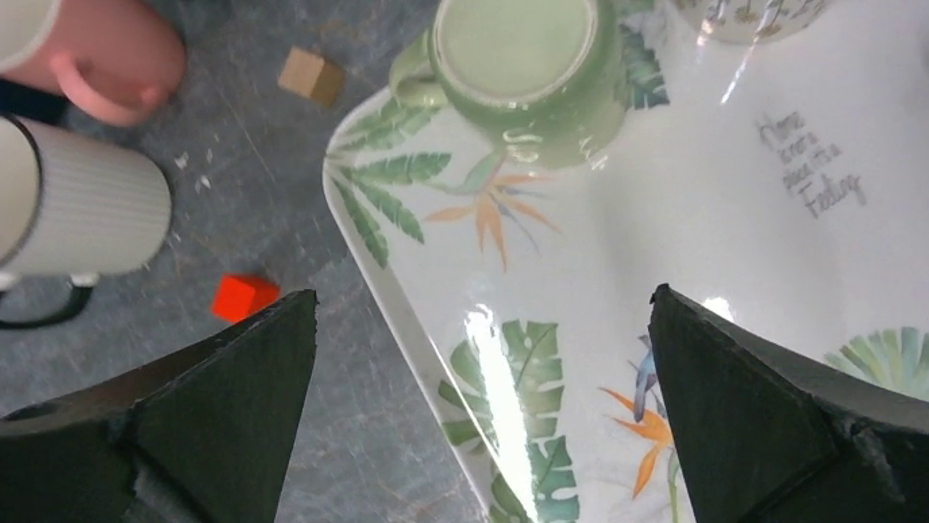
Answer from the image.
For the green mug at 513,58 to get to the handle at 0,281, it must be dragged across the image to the left.
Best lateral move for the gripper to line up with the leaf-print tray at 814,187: right.
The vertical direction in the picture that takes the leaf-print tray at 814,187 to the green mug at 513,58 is up.
